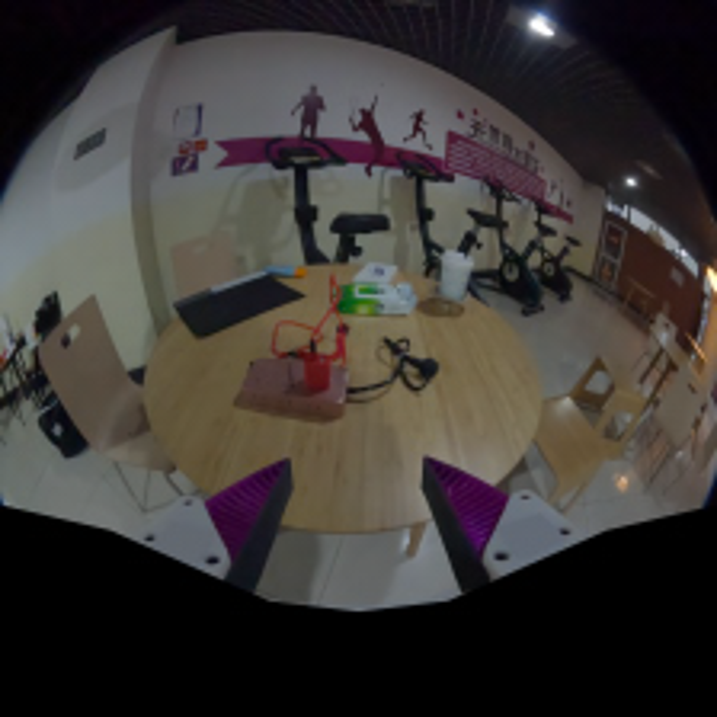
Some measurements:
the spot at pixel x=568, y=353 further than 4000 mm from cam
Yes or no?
no
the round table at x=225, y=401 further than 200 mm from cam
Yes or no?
yes
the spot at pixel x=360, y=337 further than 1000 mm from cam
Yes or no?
no
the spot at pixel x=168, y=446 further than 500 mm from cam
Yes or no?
no
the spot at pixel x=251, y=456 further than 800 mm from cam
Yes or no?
no
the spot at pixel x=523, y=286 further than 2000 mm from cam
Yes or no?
yes
